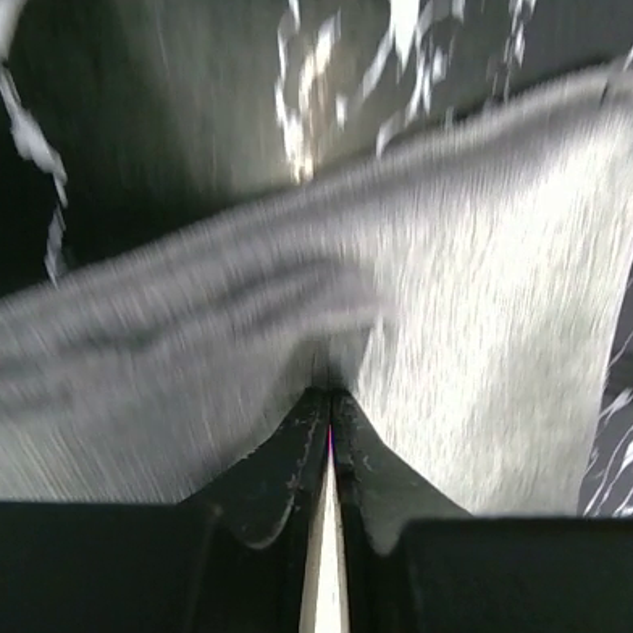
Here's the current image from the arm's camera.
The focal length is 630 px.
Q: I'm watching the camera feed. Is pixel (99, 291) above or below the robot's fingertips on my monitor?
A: Pixel (99, 291) appears above the robot's fingertips in the frame.
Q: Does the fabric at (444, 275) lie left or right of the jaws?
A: Easy: right.
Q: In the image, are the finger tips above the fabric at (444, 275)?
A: No.
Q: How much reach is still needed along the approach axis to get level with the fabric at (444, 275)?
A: I'd say 0.8 in.
